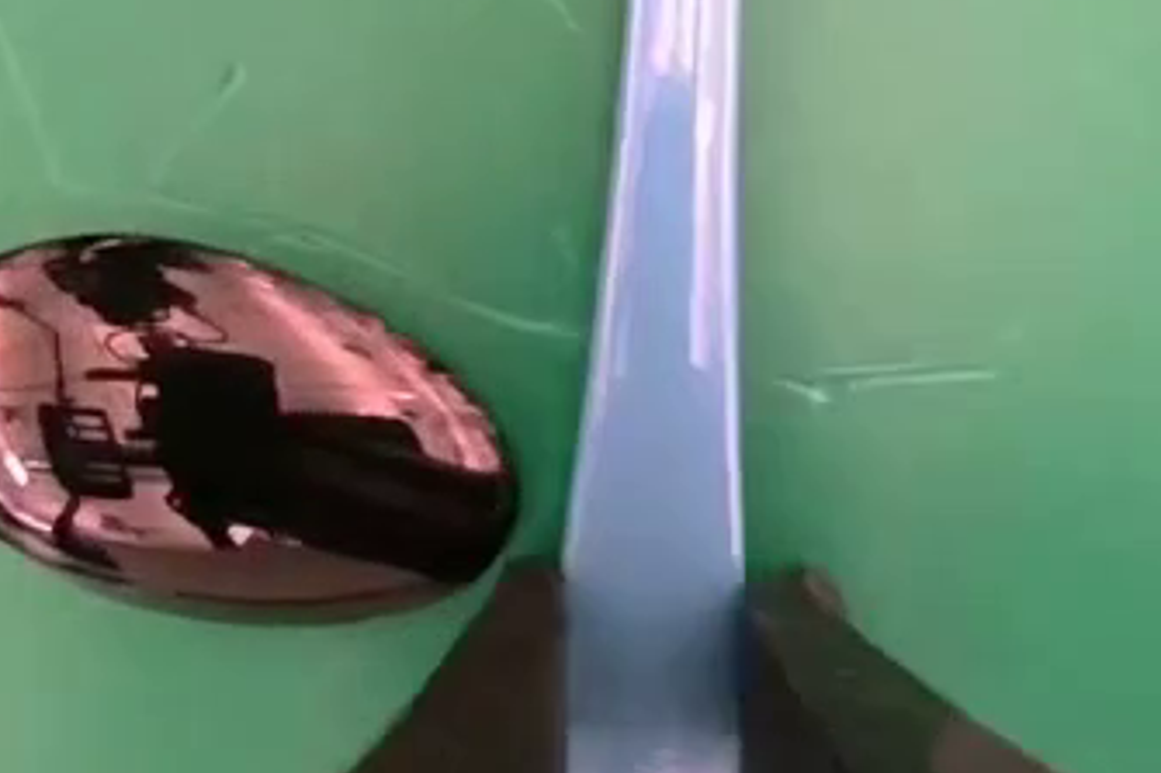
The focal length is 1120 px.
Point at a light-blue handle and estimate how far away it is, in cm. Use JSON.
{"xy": [649, 552], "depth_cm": 9.4}
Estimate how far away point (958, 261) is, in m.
0.09
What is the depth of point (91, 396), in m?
0.09
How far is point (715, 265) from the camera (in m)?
0.09
